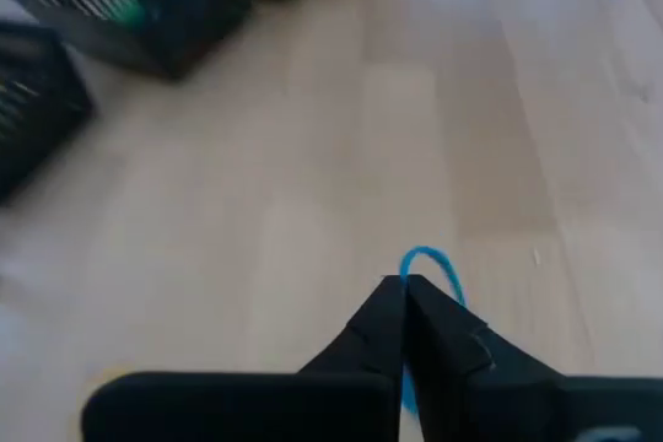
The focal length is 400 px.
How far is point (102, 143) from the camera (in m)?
0.251
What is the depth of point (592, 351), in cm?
15.1
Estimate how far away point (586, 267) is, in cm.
17.0
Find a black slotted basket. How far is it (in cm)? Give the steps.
Position in the image: (37, 108)
Endpoints: (30, 26), (30, 174)
Apparent size = 174 - 26 = 148 px
Physical size ≈ 9.0 cm
Distance from the camera = focal length · physical size / apparent size = 400 · 9.0 / 148 = 24.3 cm
